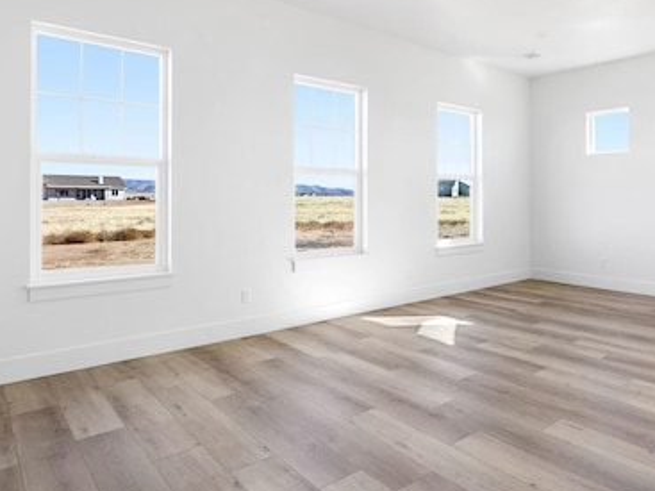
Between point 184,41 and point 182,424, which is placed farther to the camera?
point 184,41

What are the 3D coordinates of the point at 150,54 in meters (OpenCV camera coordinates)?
(-1.36, -1.52, 4.18)

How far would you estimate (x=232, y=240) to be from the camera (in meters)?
4.53

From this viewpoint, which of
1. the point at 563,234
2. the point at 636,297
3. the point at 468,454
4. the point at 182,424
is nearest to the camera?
the point at 468,454

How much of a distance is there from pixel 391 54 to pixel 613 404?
4110mm

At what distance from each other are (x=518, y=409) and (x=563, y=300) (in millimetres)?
3208

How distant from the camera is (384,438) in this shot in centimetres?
263

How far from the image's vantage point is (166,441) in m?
2.77

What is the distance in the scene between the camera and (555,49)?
5.46 meters

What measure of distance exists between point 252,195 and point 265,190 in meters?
0.13

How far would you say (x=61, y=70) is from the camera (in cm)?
388

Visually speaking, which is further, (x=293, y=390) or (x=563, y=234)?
(x=563, y=234)

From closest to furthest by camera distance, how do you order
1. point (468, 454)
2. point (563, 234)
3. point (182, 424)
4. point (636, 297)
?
point (468, 454) < point (182, 424) < point (636, 297) < point (563, 234)

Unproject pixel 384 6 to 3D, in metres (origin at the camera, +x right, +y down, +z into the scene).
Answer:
(0.53, -2.23, 4.52)

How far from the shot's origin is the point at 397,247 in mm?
5638

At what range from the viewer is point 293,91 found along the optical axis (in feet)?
15.6

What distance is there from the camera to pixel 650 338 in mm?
4018

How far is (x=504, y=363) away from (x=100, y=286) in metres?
2.94

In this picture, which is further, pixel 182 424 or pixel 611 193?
pixel 611 193

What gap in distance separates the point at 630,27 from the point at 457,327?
3526mm

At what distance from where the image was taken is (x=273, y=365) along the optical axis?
3858 millimetres

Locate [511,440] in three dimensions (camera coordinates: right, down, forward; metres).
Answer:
(0.92, 0.96, 2.50)

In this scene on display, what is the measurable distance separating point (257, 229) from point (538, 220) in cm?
434
